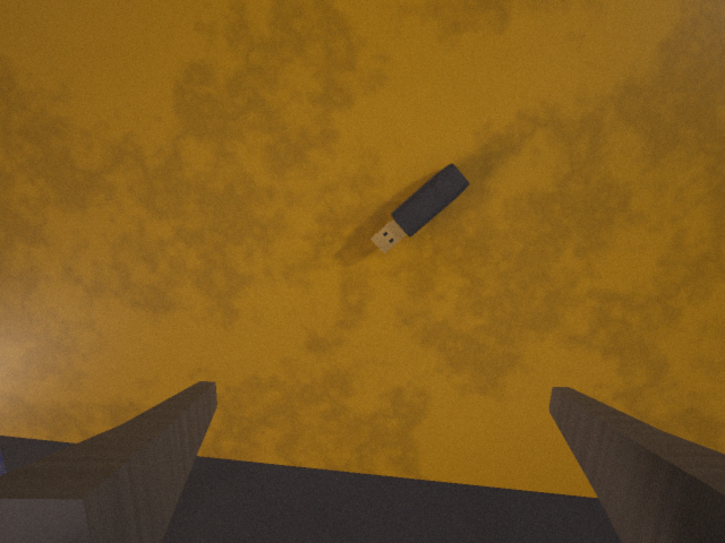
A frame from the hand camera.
Please give distance of the plug located at (421, 207) from the spot at pixel (640, 2).
4.2 inches

depth of the plug located at (421, 207)
6.0 inches

Which has more distance from the camera: the spot at pixel (462, 143) or the spot at pixel (306, 425)?
the spot at pixel (306, 425)

Estimate how far the spot at pixel (233, 388) lies from the spot at pixel (511, 265) in the physical scene.
5.4 inches

